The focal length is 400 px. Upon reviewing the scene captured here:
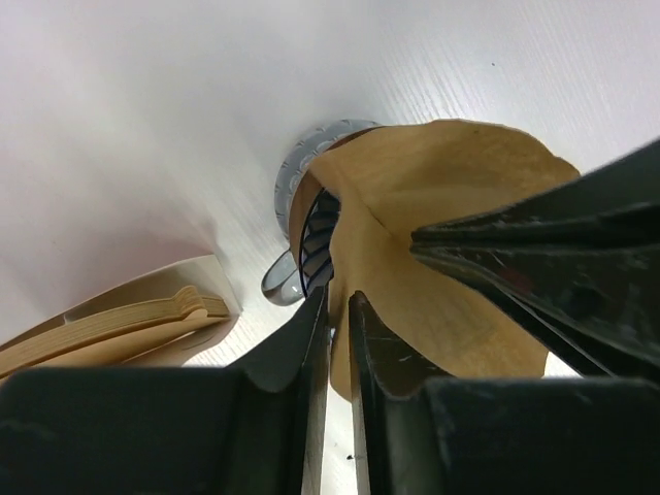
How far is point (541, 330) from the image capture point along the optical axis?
128 mm

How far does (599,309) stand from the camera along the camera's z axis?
7.4 centimetres

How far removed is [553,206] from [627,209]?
20 millimetres

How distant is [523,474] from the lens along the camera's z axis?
2.9 cm

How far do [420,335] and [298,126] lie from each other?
0.584ft

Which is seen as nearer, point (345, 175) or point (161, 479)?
point (161, 479)

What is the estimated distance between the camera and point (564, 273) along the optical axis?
0.09 meters

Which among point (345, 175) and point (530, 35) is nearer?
point (345, 175)

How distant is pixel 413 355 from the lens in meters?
0.09

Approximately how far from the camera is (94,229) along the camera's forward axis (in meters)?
0.29

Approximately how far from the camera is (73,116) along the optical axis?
0.26 meters

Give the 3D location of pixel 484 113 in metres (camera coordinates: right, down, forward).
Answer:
(0.111, -0.100, 0.298)

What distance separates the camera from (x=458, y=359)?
0.562ft

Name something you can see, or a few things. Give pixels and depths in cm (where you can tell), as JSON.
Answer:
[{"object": "filter", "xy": [433, 206], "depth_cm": 16.1}, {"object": "blue ribbed dripper", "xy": [320, 242]}]

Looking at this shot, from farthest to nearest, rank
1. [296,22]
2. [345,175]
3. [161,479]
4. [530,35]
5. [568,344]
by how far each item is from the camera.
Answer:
[530,35] > [296,22] > [345,175] > [568,344] > [161,479]

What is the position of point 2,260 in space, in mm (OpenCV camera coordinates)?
(-237, 9, 283)

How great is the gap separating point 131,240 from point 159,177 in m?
0.05

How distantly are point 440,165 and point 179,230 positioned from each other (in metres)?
0.21
